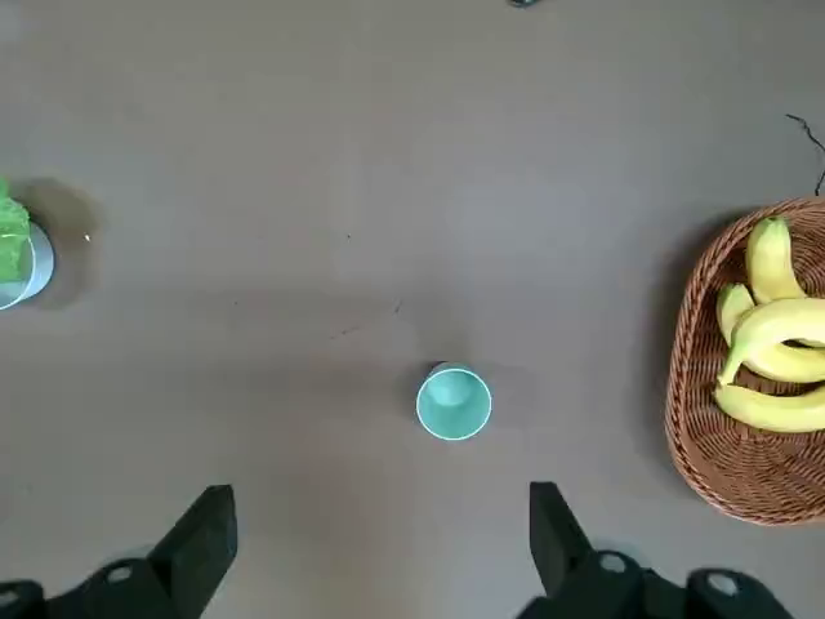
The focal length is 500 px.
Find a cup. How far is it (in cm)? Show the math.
Location: (455, 404)
Opposite edges: (433, 435), (474, 373)
Size in the image = √((474 - 433)² + (435 - 373)²) = 74 px
True size ≈ 8.5 cm
Depth = focal length · true size / size in the image = 500 · 8.5 / 74 = 57.4 cm
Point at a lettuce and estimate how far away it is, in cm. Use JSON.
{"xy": [12, 246], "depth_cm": 53.9}
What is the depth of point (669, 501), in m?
0.60
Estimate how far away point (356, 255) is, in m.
0.59
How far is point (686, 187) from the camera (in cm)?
56.3
